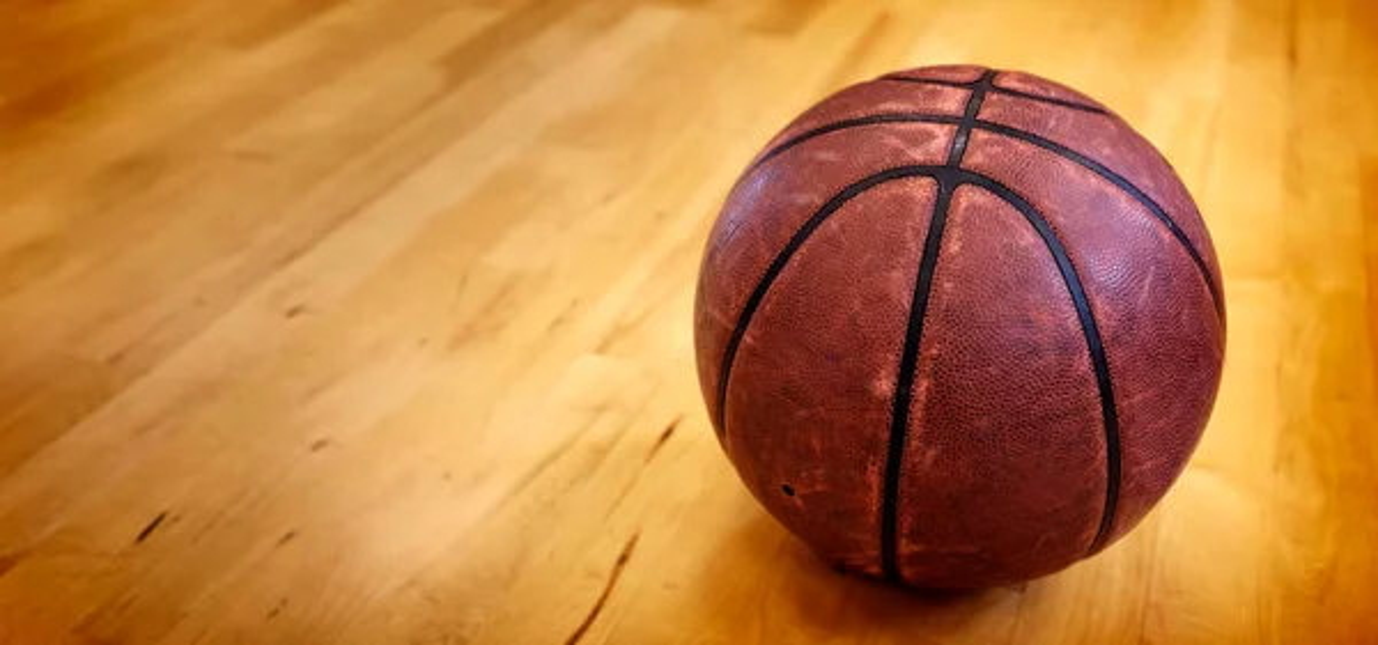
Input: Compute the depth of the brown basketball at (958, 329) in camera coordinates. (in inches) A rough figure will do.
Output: Approximately 36 in.
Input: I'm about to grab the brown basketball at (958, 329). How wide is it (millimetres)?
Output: Approximately 240 mm.
